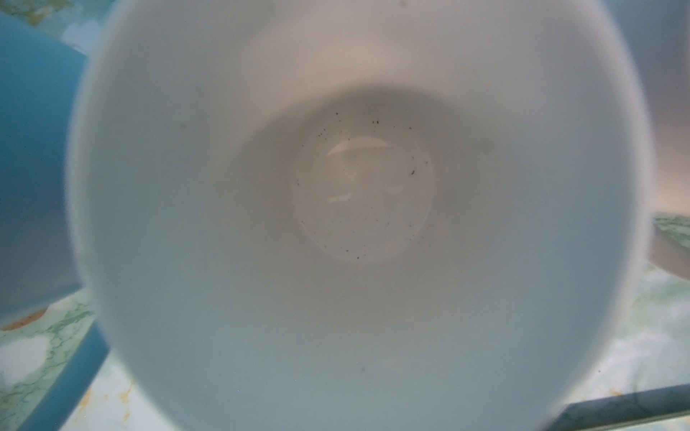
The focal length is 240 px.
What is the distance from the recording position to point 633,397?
148mm

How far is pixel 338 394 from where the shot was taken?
0.203 ft

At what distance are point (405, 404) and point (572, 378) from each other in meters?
0.04

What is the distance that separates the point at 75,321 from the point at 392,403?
19.5 centimetres

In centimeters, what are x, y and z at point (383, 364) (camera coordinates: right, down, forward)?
(0.7, 4.5, 7.1)

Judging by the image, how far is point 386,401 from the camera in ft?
0.20

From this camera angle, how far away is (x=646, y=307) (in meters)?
0.14

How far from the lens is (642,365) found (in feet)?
0.48

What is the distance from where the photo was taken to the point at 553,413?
0.05 metres

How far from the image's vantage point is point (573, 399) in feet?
0.49

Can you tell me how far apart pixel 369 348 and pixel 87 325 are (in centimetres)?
17.8

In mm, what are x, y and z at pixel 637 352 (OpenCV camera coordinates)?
(168, 88, 146)

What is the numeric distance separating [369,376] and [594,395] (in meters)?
0.17

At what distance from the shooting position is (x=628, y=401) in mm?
149

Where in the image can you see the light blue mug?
[33,168]
